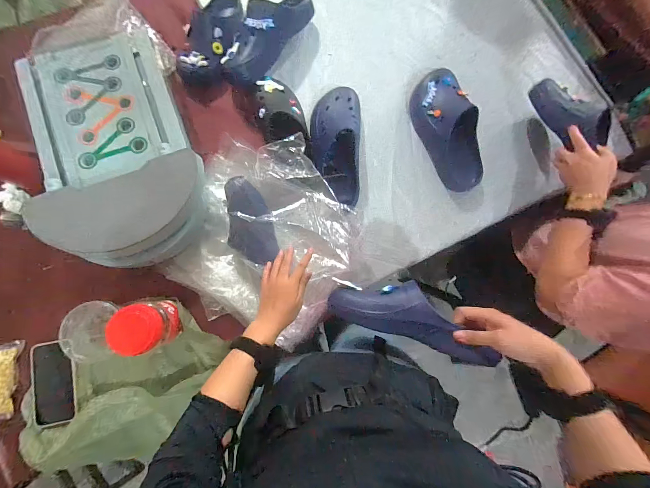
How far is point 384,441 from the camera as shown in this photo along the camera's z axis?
269mm

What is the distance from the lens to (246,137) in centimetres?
69.7

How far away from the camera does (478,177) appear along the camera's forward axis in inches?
26.45

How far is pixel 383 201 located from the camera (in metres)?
0.69

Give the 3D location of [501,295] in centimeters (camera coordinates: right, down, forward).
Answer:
(50.3, 14.6, 81.1)

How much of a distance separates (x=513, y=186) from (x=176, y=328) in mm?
838

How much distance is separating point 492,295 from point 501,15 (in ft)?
2.51

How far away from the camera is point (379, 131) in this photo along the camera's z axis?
704mm

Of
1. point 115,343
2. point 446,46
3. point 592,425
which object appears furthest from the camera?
point 446,46

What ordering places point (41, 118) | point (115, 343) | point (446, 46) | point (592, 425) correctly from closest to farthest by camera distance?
point (592, 425) < point (115, 343) < point (41, 118) < point (446, 46)

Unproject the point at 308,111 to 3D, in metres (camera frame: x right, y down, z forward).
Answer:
(-0.041, -0.326, 0.699)

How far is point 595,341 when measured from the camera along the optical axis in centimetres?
56.9

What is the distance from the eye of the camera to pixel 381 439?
0.27 m

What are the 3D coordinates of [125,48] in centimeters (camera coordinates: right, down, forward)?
(-45.0, -44.0, 63.9)

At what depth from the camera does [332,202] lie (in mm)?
601

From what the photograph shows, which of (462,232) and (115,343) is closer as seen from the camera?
(115,343)

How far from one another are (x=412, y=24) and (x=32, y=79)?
2.949 ft

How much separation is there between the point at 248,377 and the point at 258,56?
25.99 inches

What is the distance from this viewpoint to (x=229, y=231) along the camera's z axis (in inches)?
23.12

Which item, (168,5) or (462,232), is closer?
(462,232)

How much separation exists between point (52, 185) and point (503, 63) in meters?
1.06

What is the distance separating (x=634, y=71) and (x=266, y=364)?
3.393 ft

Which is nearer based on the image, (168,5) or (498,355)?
(498,355)
